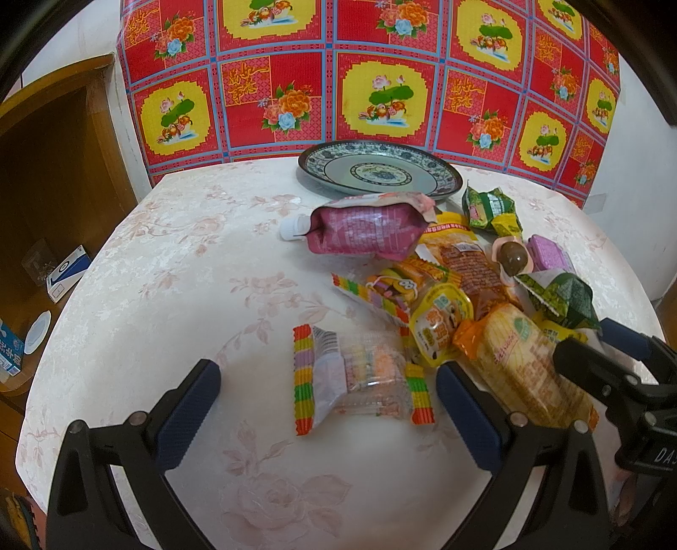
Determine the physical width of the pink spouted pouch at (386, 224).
About 3.0 centimetres

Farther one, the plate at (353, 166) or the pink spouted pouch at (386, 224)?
The plate

